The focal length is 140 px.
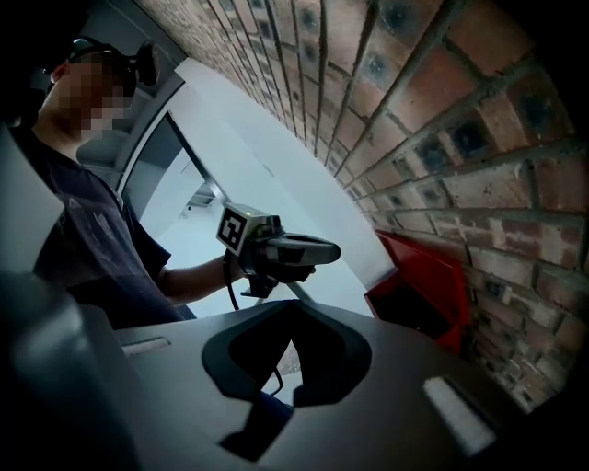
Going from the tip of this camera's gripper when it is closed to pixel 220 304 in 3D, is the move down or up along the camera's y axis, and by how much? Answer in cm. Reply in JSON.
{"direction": "down", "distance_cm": 135.2}

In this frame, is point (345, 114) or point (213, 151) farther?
point (213, 151)

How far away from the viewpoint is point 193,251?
2603mm

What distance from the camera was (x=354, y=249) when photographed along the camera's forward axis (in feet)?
1.979

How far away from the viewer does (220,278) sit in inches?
11.10

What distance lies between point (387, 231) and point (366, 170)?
0.778 ft

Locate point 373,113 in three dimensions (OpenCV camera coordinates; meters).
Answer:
(0.122, -0.180, 0.156)

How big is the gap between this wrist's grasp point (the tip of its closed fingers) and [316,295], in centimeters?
80.0

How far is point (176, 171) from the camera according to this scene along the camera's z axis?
1553 mm

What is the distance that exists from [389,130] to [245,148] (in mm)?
807

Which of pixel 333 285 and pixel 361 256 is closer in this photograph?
pixel 361 256

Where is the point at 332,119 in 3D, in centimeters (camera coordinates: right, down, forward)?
(8.7, -24.8, 25.0)

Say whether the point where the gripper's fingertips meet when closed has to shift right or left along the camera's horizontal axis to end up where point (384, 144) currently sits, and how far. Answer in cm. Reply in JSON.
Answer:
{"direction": "right", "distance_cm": 16.1}

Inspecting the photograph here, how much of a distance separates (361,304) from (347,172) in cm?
79.1

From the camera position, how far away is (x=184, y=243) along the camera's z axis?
251.8cm

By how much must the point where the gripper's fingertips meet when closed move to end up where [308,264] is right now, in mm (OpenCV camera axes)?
(29, -8, 80)

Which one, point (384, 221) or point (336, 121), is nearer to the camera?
point (336, 121)

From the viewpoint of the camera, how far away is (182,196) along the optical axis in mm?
2115

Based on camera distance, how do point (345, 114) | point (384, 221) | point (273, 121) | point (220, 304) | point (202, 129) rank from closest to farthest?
1. point (345, 114)
2. point (384, 221)
3. point (273, 121)
4. point (202, 129)
5. point (220, 304)

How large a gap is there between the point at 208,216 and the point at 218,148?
382.3 cm

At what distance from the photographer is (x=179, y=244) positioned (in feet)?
7.776

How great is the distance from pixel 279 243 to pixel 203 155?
100.1cm

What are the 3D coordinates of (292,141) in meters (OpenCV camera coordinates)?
(-0.003, -0.407, 0.560)

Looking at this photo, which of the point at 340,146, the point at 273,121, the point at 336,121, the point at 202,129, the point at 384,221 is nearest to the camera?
the point at 336,121

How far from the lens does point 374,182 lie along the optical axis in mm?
302

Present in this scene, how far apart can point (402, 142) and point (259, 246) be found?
0.262 m

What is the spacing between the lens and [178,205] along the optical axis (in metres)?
2.181
